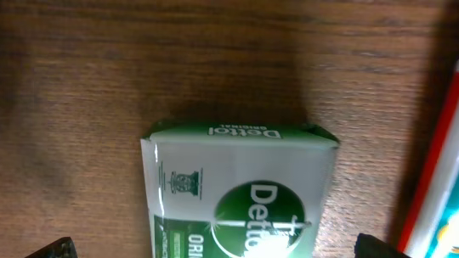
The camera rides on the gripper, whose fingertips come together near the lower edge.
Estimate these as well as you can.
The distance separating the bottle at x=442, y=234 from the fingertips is 0.08 m.
